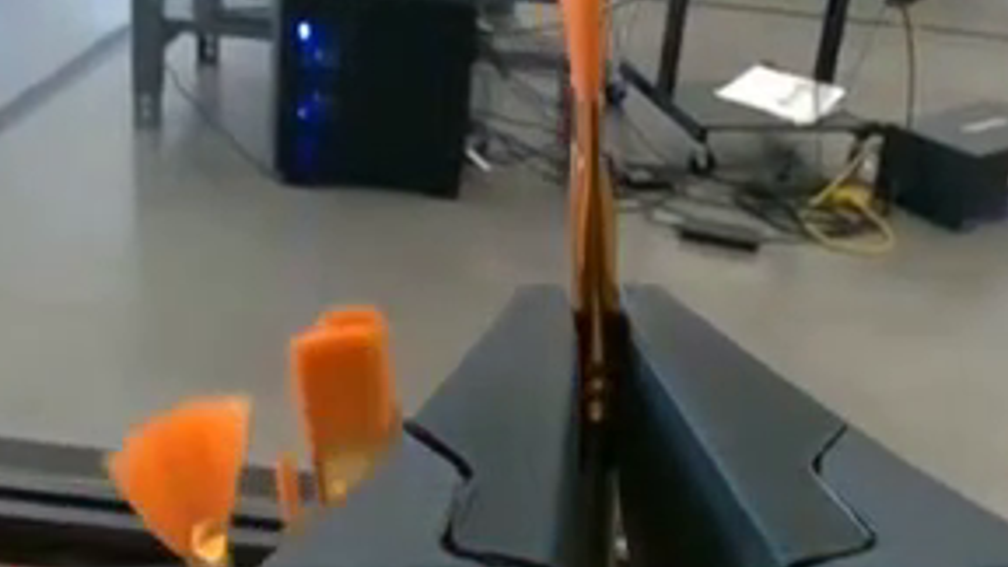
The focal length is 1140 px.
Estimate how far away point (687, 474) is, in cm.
7.9
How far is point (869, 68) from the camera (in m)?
3.897
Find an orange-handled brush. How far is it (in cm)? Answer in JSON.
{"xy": [176, 467], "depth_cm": 15.8}
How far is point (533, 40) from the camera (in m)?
3.176
